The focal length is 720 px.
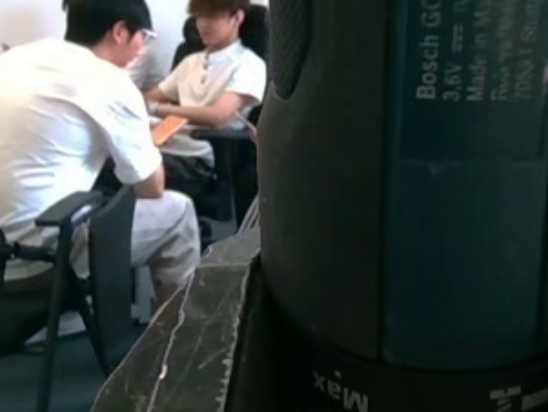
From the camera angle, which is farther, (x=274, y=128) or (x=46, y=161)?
(x=46, y=161)

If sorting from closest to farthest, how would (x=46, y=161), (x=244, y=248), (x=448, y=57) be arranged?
(x=448, y=57) → (x=244, y=248) → (x=46, y=161)

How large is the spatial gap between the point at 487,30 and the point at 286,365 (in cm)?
4.3

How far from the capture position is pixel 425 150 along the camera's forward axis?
61 millimetres

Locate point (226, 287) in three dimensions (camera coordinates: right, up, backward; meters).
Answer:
(-0.005, -0.008, -0.078)

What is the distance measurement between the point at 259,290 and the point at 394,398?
1.8 centimetres

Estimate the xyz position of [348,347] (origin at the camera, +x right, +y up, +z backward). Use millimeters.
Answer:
(8, -14, -72)

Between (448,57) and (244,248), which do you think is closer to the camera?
(448,57)

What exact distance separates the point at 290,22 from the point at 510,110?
0.070 feet

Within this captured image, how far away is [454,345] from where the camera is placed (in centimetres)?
6.8

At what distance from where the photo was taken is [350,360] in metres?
0.073

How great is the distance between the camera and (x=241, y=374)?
67 mm

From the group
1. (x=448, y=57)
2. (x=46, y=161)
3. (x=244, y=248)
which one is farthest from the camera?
(x=46, y=161)

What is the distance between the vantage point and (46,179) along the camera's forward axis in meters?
1.627

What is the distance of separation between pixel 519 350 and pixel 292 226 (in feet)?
0.084

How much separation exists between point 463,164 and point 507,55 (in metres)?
0.010

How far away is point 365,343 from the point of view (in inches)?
2.79

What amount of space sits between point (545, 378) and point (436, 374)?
0.012 meters

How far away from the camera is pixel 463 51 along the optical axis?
0.190 ft

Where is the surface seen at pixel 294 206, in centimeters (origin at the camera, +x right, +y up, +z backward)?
(0.2, 0.0, -7.1)

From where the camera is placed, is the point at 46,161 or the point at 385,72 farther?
the point at 46,161

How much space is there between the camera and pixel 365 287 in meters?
0.068

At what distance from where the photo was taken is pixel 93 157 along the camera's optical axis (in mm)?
1733
